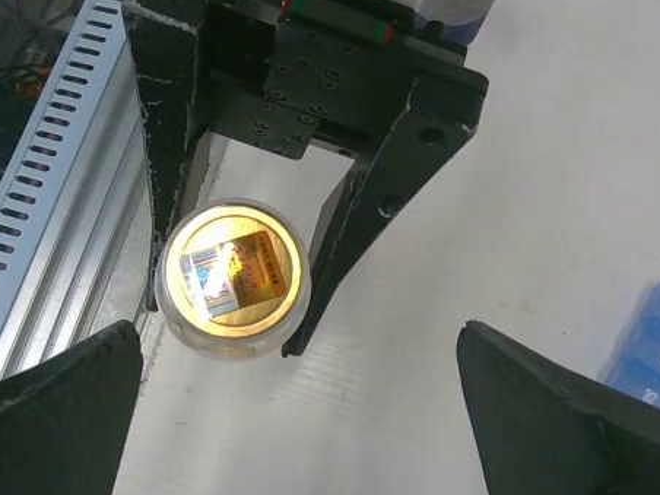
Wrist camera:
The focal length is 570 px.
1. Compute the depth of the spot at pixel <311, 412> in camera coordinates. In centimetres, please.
31.7
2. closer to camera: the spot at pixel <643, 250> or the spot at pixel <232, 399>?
spot at pixel <232, 399>
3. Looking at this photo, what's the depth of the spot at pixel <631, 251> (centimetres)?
36.2
